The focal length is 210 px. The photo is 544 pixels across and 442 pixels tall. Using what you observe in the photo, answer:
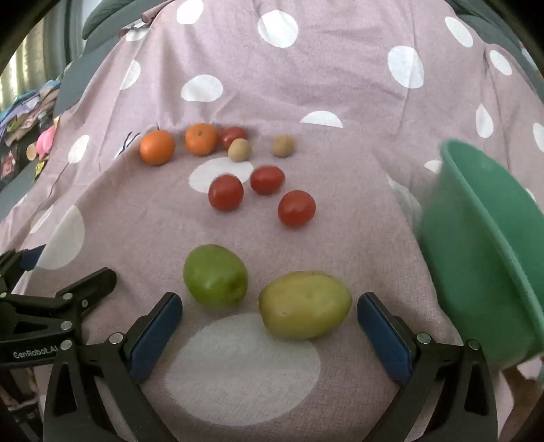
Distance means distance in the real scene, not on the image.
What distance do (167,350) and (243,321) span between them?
48mm

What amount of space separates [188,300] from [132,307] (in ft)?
0.137

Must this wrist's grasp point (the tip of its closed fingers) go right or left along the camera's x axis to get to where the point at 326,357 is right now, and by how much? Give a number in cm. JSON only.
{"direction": "right", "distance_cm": 2.6}

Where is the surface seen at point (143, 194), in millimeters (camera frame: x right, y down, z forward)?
(-135, -40, 189)

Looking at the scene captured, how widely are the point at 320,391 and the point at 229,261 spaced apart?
0.080 metres

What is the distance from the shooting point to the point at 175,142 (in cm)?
25.2

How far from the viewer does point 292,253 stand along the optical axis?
14.2 centimetres

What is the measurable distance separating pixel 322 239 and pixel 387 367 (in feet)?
0.323

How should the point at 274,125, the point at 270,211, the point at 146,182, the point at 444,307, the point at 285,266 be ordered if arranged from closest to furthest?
the point at 444,307 → the point at 285,266 → the point at 270,211 → the point at 146,182 → the point at 274,125

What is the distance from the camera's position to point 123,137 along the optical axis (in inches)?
10.20

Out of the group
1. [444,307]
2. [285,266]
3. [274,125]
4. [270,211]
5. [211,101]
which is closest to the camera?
[444,307]

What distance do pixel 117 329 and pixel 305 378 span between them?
0.116 metres

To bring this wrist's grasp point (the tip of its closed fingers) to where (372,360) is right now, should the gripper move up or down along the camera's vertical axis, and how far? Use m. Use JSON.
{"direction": "down", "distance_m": 0.026}

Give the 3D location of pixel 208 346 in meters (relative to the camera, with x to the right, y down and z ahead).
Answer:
(-0.033, 0.061, 0.097)

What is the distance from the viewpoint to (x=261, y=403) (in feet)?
0.240

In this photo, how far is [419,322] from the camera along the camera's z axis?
7.9 centimetres

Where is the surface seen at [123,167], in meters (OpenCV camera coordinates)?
(-0.172, -0.076, 0.191)

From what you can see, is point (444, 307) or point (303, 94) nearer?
point (444, 307)

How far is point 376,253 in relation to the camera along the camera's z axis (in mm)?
126

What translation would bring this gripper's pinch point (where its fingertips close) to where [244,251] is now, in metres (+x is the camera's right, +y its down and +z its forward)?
(-0.020, -0.024, 0.015)

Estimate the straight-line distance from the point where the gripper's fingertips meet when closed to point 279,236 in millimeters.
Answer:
41

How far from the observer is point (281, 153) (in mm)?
230

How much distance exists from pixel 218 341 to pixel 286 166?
18.4 cm

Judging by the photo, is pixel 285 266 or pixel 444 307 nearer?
pixel 444 307

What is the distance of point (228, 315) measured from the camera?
11.1 cm

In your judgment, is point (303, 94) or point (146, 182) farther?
point (303, 94)

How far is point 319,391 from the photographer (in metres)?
0.075
